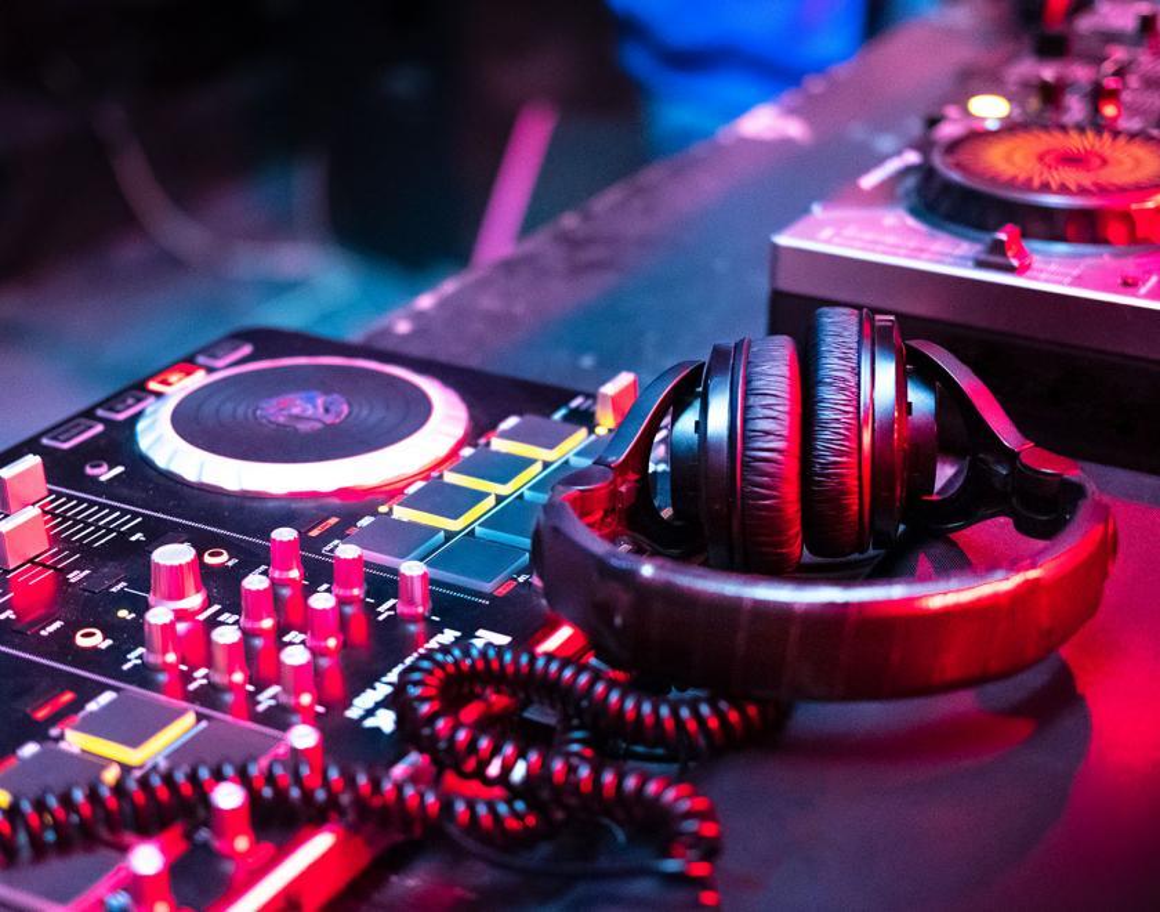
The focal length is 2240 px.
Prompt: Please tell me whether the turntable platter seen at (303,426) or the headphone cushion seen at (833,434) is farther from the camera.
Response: The turntable platter

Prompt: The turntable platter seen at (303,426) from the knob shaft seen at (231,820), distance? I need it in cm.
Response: 25.2 cm

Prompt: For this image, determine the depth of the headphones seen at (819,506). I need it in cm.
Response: 68.9 cm

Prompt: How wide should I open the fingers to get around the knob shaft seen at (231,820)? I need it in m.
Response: 0.011 m

